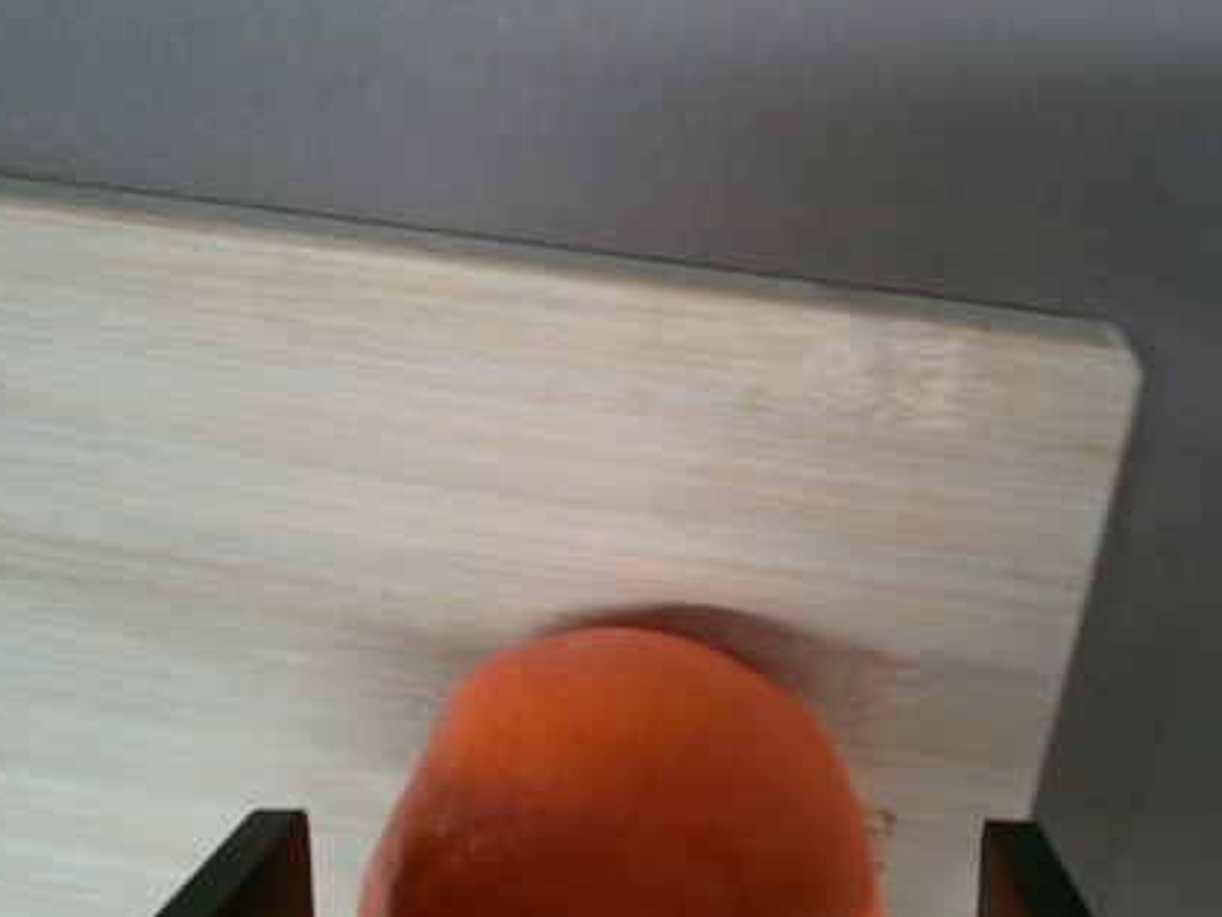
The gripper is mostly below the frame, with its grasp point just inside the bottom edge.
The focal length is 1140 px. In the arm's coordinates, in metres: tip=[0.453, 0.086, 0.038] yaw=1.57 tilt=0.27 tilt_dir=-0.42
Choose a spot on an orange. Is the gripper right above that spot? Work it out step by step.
Orange: pixel (625, 895)
Going straight down, the gripper lands at: (647, 881)
Gap right in the picture ≈ 0.002 m
Gap up in the picture ≈ 0.016 m
Picture right, in the arm's axes = (cos(yaw), sin(yaw)) = (cos(1.57), sin(1.57)) = (0.001, 1.000)
Picture up, in the arm's axes = (-sin(yaw), cos(yaw)) = (-1.000, 0.001)
Move = gap right × picture right + gap up × picture up = 0.002 × (0.001, 1.000) + 0.016 × (-1.000, 0.001) = (-0.016, 0.002) m
Target = tip + move = (0.453, 0.086) + (-0.016, 0.002) = (0.437, 0.088) m
Length of the move = √((-0.016)² + 0.002²) = 0.016 m
Lined up (within 0.02 m)? 0.016 < 0.02, so yes
